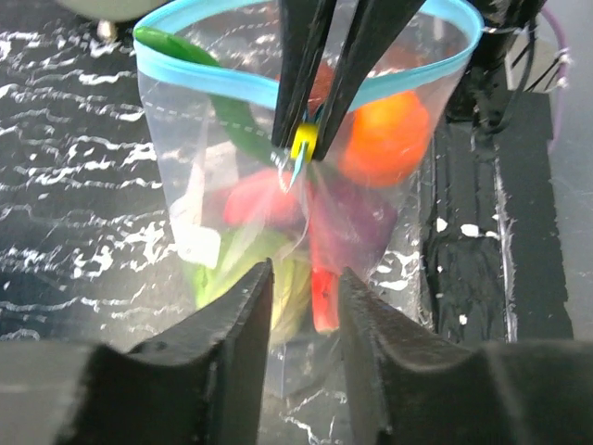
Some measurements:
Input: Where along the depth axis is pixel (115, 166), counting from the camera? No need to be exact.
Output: 18 inches
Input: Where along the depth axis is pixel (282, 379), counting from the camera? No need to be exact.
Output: 14 inches
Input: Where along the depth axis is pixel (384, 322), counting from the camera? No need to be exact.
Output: 4 inches
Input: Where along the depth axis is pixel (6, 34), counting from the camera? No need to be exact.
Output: 22 inches
